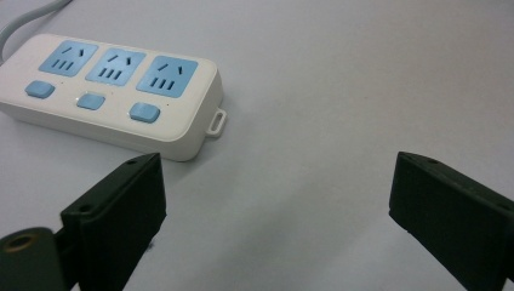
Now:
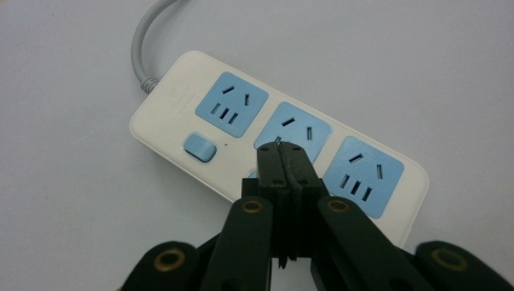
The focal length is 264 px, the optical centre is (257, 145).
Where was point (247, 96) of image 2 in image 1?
[82, 50]
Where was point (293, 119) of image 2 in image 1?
[117, 56]
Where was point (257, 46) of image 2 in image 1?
[109, 34]
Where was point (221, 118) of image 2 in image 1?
[59, 67]
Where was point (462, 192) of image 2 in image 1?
[267, 86]
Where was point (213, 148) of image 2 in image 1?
[52, 87]
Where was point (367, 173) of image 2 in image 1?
[171, 73]
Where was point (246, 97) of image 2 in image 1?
[81, 51]
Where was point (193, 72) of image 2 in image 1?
[39, 46]
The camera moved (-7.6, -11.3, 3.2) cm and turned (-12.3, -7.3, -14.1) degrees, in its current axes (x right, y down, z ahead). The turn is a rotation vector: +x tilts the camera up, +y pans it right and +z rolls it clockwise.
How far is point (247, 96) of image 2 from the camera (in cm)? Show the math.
In image 1: (82, 50)
Lens distortion: small
Without the rotation = (82, 50) rotated by (12.3, 7.3, 14.1) degrees = (145, -50)
Disparity in y = -50 − 96 = -146 px
Pixels from centre = -50 − 145 = -195 px
Depth = (focal length × move down − pixels from centre × move ahead) / disparity = (264 × (-11.3) − (-195) × 3.2) / (-146) = (-2983.2 − (-624)) / (-146) = -2359.2 / (-146) = 16.2 cm
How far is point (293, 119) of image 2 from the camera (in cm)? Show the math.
In image 1: (117, 56)
Lens distortion: small
Without the rotation = (117, 56) rotated by (12.3, 7.3, 14.1) degrees = (178, -36)
Disparity in y = -36 − 119 = -155 px
Pixels from centre = -36 − 145 = -181 px
Depth = (focal length × move down − pixels from centre × move ahead) / disparity = (264 × (-11.3) − (-181) × 3.2) / (-155) = (-2983.2 − (-579.2)) / (-155) = -2404 / (-155) = 15.5 cm
